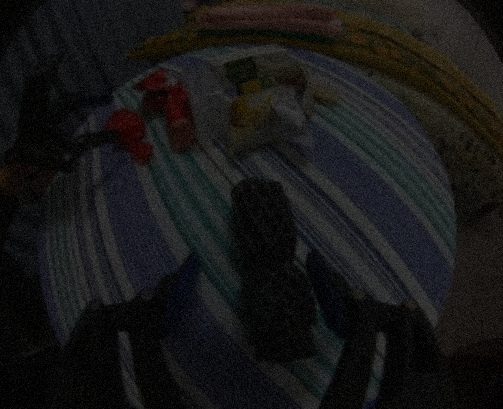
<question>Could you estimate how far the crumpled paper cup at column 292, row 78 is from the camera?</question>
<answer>The distance between the lens and the crumpled paper cup at column 292, row 78 is 0.168 m.</answer>
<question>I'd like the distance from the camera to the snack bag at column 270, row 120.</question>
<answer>Along the camera's viewing axis, the snack bag at column 270, row 120 is 0.164 m out.</answer>
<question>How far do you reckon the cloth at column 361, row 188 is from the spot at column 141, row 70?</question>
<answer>The direct distance between the cloth at column 361, row 188 and the spot at column 141, row 70 works out to 1.762 m.</answer>
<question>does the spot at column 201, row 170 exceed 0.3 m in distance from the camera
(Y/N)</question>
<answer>N</answer>
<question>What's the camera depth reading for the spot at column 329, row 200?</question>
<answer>The depth of the spot at column 329, row 200 is 0.164 m.</answer>
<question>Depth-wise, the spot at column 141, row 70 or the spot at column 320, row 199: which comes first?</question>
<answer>When the spot at column 141, row 70 and the spot at column 320, row 199 are compared by distance to the camera, the closer is the spot at column 320, row 199.</answer>
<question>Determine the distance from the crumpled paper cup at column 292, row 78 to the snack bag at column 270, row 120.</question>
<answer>From the crumpled paper cup at column 292, row 78 to the snack bag at column 270, row 120 it is 0.061 m.</answer>
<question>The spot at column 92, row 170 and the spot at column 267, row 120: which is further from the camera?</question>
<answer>Measured from the camera, the farther of the spot at column 92, row 170 and the spot at column 267, row 120 is the spot at column 92, row 170.</answer>
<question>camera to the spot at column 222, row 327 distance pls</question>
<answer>The depth of the spot at column 222, row 327 is 0.127 m.</answer>
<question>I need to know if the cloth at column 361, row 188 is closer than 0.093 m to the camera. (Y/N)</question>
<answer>N</answer>
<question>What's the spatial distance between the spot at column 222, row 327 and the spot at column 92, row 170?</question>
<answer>The spot at column 222, row 327 and the spot at column 92, row 170 are 0.266 m apart.</answer>
